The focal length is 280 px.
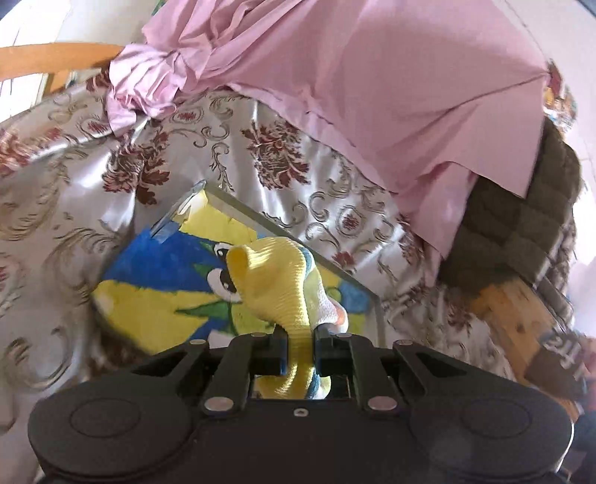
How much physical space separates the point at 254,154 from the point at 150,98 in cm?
25.7

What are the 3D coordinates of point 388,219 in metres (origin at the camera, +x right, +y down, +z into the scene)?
(0.186, -0.081, 0.570)

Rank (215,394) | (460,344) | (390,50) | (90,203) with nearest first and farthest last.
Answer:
(215,394) < (90,203) < (460,344) < (390,50)

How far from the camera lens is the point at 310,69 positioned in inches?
26.52

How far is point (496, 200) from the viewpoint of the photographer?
2.044ft

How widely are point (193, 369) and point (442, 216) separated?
714 mm

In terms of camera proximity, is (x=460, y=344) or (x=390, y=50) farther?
(x=390, y=50)

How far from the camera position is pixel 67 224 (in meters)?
0.191

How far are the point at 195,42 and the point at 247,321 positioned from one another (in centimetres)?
76.6

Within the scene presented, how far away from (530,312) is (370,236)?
492mm

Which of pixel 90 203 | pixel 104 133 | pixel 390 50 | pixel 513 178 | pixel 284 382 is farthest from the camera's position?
pixel 390 50

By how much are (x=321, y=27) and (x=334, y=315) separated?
0.855 m

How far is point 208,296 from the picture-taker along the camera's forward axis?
0.308 meters

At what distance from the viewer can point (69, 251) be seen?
18.1cm

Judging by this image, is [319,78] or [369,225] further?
[319,78]

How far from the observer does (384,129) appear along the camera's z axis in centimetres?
80.0

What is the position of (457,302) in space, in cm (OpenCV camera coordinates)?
(40.9, 11.6, 64.3)

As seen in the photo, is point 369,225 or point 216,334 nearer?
point 216,334

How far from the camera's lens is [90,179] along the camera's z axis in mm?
240

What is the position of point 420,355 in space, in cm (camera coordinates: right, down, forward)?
(4.2, 3.4, 8.7)

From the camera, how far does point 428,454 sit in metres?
0.041

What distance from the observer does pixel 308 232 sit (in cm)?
47.6

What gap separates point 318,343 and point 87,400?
0.285ft
